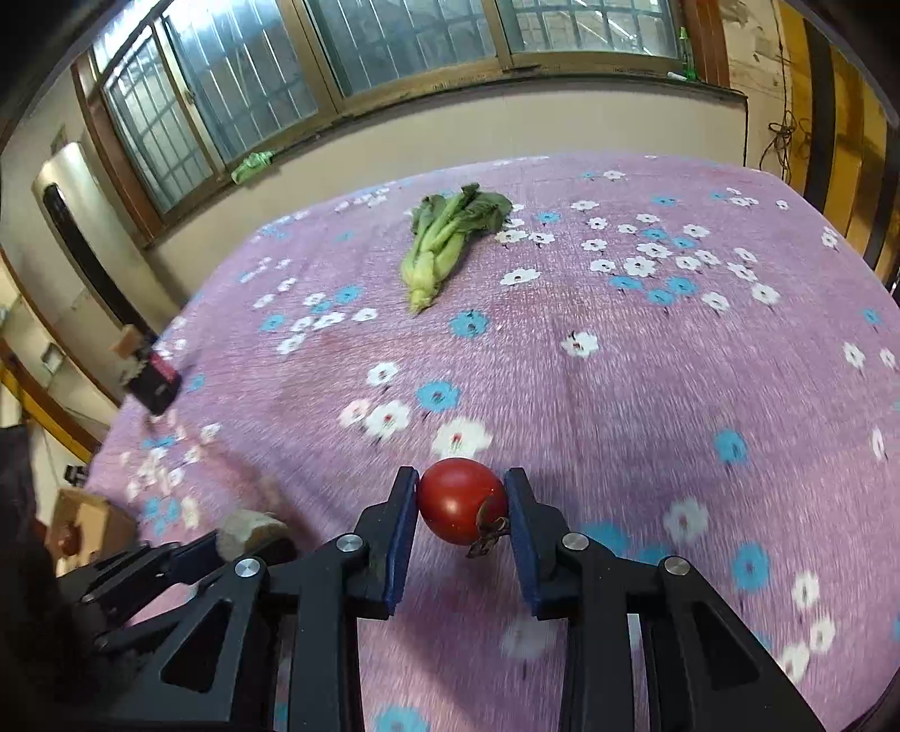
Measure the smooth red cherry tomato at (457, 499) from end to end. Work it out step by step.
True span: about 2.8 cm
Endpoints: (427, 525), (491, 471)
Span in pixels = sqrt((491 - 427)^2 + (525 - 471)^2) = 84 px
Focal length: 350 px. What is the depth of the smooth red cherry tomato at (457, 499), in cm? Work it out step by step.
Distance from the camera = focal length * true span / span in pixels = 350 * 2.8 / 84 = 11.7 cm
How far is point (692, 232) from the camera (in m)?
0.223
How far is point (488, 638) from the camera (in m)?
0.105
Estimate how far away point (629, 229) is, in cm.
24.0
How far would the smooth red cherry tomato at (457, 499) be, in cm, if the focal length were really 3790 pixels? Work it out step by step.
Distance from the camera = focal length * true span / span in pixels = 3790 * 2.8 / 84 = 126.3 cm
